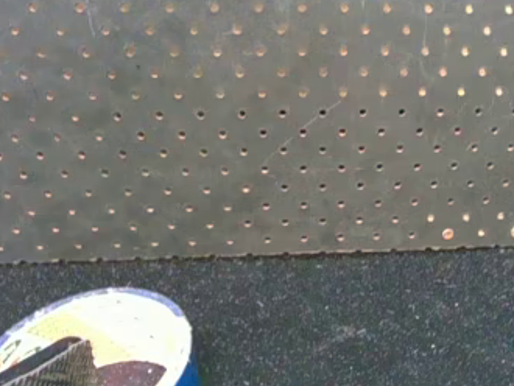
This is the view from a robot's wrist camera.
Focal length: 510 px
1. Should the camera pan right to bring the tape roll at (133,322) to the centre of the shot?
no
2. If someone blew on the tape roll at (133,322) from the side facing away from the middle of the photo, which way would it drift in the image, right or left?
right
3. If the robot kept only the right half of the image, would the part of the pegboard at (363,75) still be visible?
yes
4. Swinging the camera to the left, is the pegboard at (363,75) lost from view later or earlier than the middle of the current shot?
earlier
